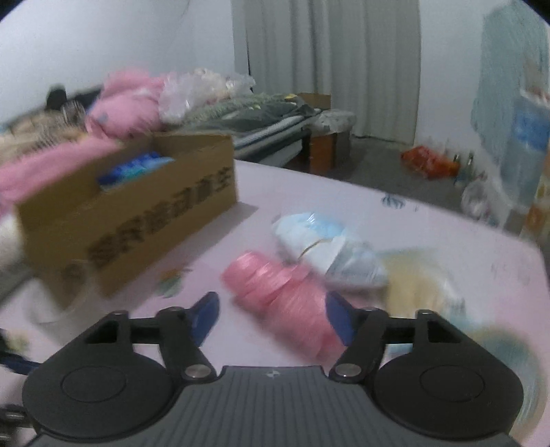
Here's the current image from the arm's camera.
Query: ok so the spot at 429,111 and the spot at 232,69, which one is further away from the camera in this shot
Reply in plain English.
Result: Comparing the spot at 232,69 and the spot at 429,111, the more distant object is the spot at 232,69.
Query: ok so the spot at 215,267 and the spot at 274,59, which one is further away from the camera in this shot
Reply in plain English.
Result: Comparing the spot at 274,59 and the spot at 215,267, the more distant object is the spot at 274,59.
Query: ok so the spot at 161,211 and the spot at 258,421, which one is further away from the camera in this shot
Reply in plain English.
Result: Comparing the spot at 258,421 and the spot at 161,211, the more distant object is the spot at 161,211.
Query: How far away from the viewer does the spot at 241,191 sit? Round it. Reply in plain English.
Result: From where the picture was taken, the spot at 241,191 is about 44 cm away.
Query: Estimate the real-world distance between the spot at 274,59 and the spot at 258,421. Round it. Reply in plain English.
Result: The real-world distance between the spot at 274,59 and the spot at 258,421 is approximately 328 cm.
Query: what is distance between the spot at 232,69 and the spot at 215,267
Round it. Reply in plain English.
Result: distance from the spot at 232,69 to the spot at 215,267 is roughly 301 cm
